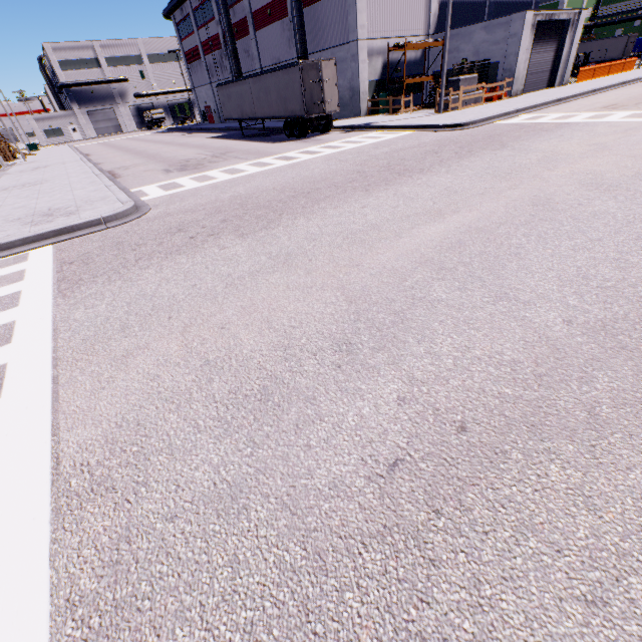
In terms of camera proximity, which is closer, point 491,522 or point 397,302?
point 491,522

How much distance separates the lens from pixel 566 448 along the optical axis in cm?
249

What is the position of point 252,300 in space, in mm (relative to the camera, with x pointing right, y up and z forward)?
(-1050, 314, 4906)

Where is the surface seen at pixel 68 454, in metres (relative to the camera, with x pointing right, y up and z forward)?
(-2.35, -1.25, 3.00)

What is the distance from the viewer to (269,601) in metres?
1.95

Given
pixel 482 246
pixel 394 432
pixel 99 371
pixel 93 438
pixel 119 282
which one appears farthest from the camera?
pixel 119 282

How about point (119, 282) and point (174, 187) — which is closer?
point (119, 282)

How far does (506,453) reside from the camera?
8.24 ft

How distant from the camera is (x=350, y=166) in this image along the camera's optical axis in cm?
1228

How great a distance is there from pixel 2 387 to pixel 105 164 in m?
25.8

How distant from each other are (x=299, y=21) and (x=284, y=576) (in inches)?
1379

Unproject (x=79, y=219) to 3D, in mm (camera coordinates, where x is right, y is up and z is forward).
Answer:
(-7046, 2974, 9375)

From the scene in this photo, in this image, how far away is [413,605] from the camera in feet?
6.09

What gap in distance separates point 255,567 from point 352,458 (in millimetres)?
993

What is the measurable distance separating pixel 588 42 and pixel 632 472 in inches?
2988

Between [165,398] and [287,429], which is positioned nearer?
[287,429]

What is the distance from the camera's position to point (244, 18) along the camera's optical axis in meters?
33.9

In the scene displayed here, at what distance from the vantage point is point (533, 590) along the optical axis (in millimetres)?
1848

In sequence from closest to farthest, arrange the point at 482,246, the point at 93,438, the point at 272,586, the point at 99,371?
the point at 272,586 → the point at 93,438 → the point at 99,371 → the point at 482,246

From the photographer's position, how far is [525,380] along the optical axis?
3.06 metres

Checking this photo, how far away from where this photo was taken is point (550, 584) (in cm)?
186

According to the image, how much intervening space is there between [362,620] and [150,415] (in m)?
2.55

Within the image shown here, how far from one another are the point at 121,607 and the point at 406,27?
3591cm
